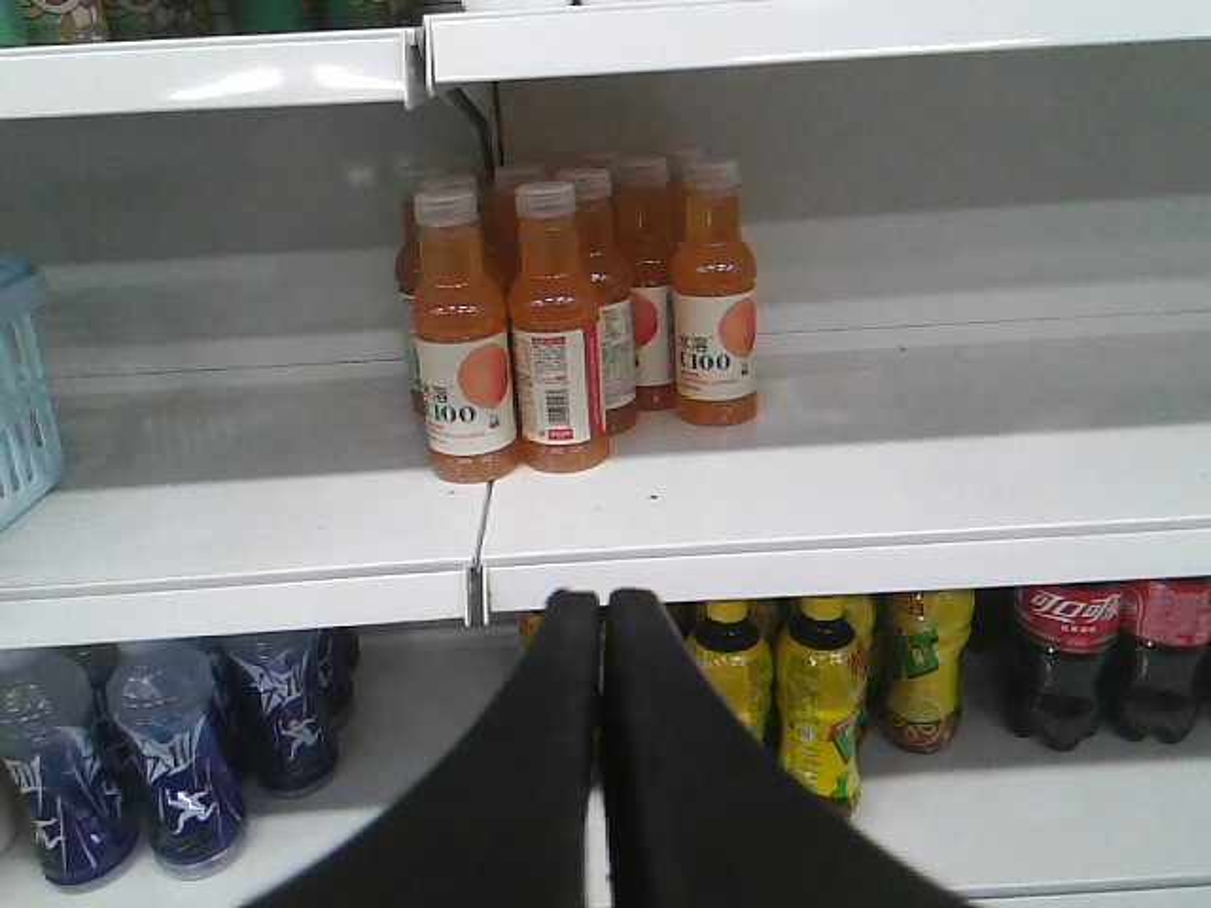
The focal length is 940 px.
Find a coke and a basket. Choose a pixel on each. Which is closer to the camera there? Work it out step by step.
Coke: pixel (1066, 623), depth: about 74.6 cm
Basket: pixel (31, 449), depth: about 65.3 cm
Depths: 65.3 < 74.6
Closer to the camera: basket
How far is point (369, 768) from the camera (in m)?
0.827
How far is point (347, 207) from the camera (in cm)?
82.3
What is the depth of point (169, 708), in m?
0.679
